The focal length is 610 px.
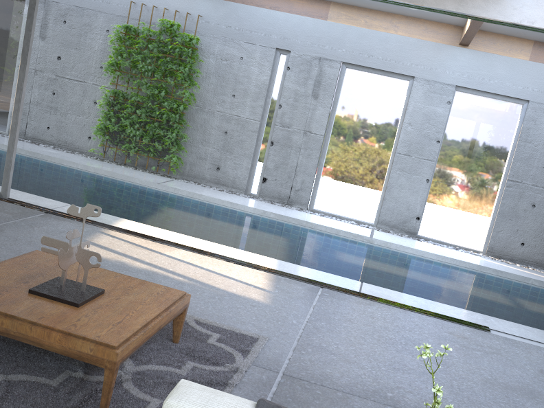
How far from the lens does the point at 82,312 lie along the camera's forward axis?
10.4 ft

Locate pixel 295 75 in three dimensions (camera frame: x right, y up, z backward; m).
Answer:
(0.38, 2.10, -9.91)

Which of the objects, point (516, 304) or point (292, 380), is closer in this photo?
point (292, 380)

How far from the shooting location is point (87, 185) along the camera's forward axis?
337 inches

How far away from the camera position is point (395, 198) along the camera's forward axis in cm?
983

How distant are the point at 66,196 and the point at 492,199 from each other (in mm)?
6366

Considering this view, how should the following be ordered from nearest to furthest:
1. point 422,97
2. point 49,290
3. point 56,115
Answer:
point 49,290
point 422,97
point 56,115

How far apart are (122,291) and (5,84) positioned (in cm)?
384

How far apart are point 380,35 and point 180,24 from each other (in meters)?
3.26

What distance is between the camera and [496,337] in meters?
5.53

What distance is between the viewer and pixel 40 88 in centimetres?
1084

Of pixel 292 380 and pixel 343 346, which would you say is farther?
pixel 343 346

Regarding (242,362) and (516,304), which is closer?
(242,362)

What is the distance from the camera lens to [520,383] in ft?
14.9

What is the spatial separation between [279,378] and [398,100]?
6.83 meters

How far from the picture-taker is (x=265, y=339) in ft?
14.0

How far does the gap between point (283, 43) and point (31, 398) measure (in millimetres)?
7936

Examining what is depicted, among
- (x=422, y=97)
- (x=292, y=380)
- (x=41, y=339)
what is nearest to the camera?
(x=41, y=339)

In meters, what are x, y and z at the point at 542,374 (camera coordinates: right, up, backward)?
(2.15, -1.36, -4.83)

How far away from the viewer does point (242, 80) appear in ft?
33.1

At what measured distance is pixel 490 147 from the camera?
951cm

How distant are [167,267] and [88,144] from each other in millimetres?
6032

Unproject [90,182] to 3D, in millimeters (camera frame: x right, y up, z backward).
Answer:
(-2632, 314, -8845)
